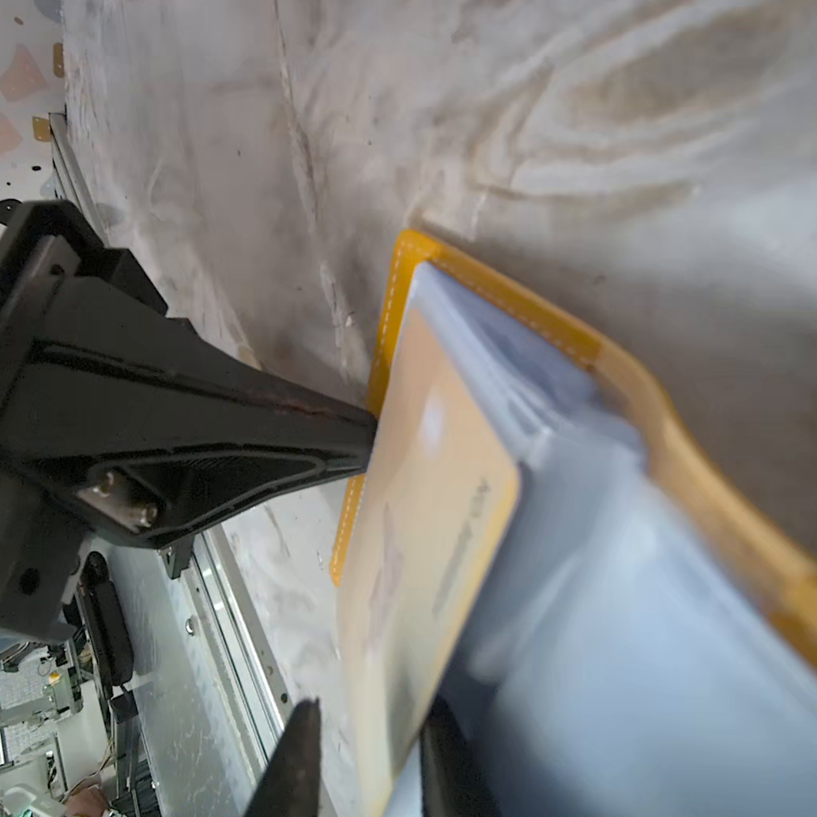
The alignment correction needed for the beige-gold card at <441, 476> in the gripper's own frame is 1.3cm right and 4.0cm up.
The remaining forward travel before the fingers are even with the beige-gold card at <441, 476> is 1.3cm.
